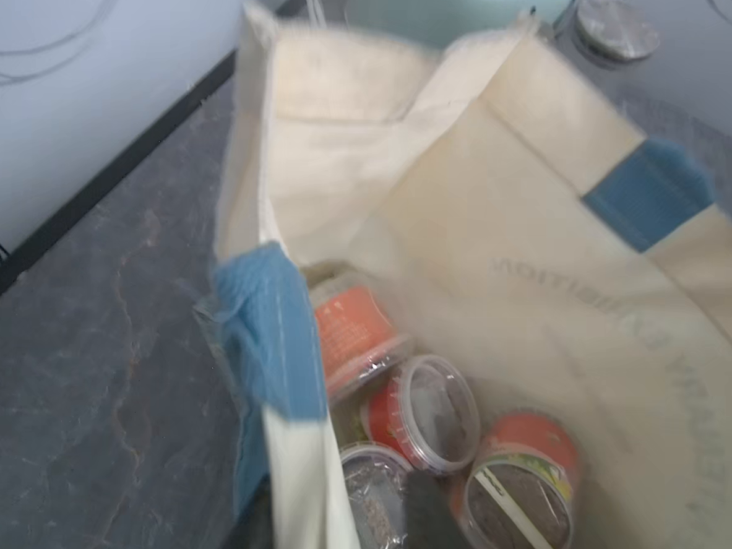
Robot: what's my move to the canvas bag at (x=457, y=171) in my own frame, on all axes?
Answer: right: 6.7 cm, up: 1.9 cm, forward: 17.8 cm
